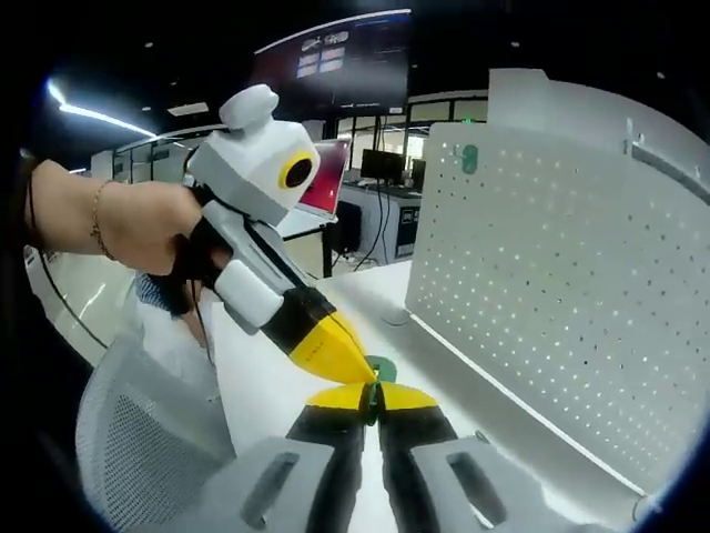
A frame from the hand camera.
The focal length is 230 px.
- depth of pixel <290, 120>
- 57.3 centimetres.
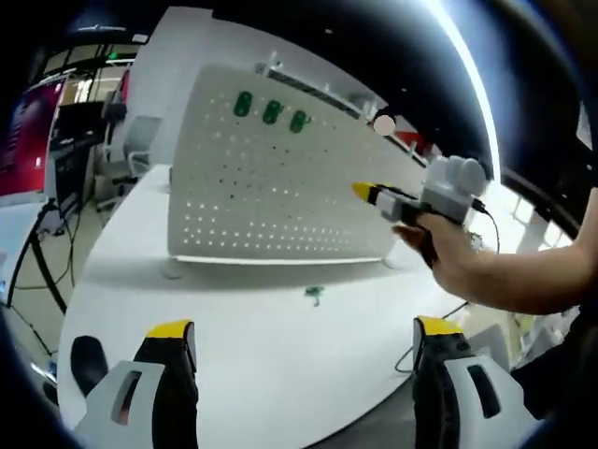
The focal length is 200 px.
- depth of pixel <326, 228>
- 49.0 centimetres.
